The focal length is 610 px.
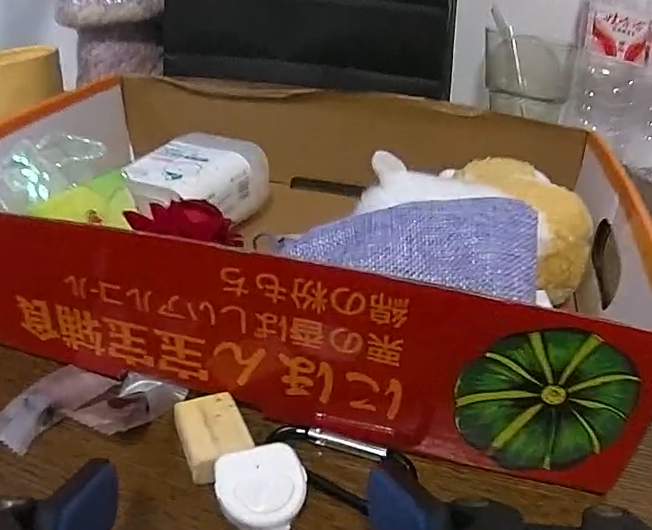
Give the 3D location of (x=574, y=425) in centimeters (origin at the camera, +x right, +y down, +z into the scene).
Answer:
(7.9, 4.8, 17.8)

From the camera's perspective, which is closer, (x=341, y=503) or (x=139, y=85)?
(x=341, y=503)

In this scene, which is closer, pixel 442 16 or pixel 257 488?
pixel 257 488

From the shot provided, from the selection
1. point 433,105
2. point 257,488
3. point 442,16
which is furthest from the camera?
point 442,16

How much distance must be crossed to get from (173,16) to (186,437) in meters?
0.434

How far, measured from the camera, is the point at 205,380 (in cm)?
21.1

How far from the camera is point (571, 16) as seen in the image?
51.6cm

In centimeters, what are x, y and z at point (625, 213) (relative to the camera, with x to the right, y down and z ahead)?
(13.5, -2.6, 25.3)

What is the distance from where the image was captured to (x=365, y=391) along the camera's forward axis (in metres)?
0.194

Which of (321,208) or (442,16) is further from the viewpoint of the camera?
(442,16)

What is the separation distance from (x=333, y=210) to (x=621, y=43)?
31.0cm

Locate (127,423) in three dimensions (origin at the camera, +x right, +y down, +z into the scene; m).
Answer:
(-0.067, 0.054, 0.197)

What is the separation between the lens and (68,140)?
0.960 feet

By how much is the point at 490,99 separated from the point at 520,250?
343 mm

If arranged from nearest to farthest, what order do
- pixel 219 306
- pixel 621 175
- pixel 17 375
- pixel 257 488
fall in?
pixel 257 488 → pixel 219 306 → pixel 17 375 → pixel 621 175

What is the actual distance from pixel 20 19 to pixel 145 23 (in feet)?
0.904

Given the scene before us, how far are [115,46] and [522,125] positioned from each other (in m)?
0.400

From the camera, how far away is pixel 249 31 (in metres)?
0.500

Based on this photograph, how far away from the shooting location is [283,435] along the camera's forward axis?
0.204 meters

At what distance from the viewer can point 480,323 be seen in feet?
0.557

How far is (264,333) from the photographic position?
192 mm

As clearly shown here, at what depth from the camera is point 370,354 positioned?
18.6 centimetres

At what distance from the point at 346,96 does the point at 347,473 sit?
0.250m
